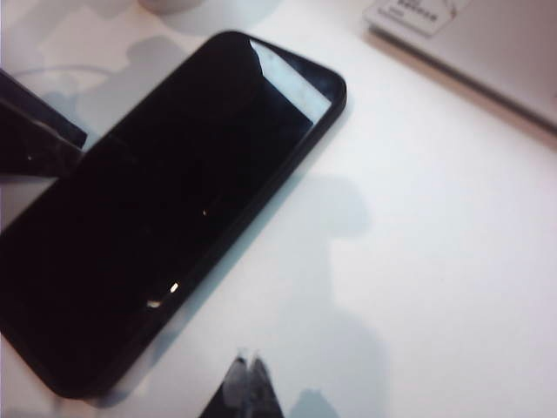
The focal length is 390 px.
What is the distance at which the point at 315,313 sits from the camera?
0.138 metres

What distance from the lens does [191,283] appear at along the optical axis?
0.142 metres

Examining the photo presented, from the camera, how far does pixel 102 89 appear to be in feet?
0.679

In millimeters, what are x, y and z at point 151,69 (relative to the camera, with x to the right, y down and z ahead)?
(-69, -72, 208)

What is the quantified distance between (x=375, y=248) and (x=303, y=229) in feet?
0.092

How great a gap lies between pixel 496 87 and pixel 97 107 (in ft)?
0.608

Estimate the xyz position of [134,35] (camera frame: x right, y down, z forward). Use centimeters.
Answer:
(-8.4, -9.7, 22.3)

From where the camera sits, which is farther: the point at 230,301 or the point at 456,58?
the point at 456,58

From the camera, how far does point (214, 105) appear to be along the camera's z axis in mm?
176

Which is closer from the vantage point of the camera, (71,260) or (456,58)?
(71,260)

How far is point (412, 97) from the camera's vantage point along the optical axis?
0.173 metres

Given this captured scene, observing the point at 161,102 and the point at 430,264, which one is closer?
the point at 430,264

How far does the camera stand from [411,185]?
0.504 ft

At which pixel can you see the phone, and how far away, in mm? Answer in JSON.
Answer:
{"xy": [166, 209], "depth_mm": 155}

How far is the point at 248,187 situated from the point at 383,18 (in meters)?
0.108

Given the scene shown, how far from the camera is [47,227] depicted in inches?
6.27

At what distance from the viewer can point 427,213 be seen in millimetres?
147

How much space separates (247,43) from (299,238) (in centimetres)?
10.3
